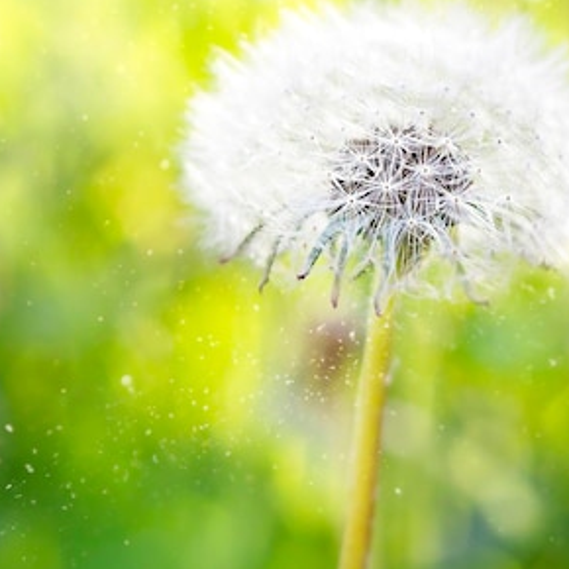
Q1. From where this photo was taken, how far away is the seed head center, in centimetres? Number only.
A1. 20.9

Q2. Actual length of the seed head center, please. (Unit: centimetres) Number only.
A2. 1.5

